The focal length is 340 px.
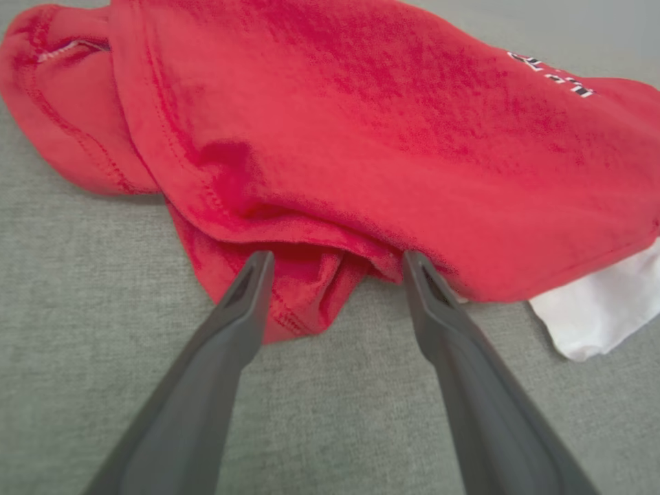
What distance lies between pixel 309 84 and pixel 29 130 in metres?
0.11

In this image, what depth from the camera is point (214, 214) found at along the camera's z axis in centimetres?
12.5

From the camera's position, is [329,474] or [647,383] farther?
[647,383]

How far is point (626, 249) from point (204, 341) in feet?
0.54

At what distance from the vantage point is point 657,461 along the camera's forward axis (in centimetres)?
13.3

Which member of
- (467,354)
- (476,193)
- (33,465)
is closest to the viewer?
(467,354)

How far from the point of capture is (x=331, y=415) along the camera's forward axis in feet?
0.38

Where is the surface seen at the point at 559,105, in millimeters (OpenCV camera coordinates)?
(105, -65, 144)

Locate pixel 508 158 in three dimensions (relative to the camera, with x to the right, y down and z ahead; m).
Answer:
(0.082, -0.041, 0.148)

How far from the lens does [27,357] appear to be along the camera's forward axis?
0.10 metres

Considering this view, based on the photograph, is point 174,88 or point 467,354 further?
point 174,88

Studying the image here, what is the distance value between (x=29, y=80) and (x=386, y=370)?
0.624 ft

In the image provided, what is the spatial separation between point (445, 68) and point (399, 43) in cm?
2.4

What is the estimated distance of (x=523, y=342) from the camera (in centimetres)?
14.1

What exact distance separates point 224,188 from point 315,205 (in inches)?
1.57

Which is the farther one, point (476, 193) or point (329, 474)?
point (476, 193)

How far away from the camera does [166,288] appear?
0.395ft

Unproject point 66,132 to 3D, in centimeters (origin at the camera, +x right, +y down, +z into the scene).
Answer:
(-10.2, -4.4, 13.0)

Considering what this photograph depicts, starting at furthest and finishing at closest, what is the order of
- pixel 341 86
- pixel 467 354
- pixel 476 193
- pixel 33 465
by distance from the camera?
pixel 341 86
pixel 476 193
pixel 33 465
pixel 467 354

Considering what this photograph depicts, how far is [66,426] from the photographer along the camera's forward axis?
0.10 metres

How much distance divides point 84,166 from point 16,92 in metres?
0.05

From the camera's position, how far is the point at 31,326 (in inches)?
4.24

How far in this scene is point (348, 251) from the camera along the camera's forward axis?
0.12m
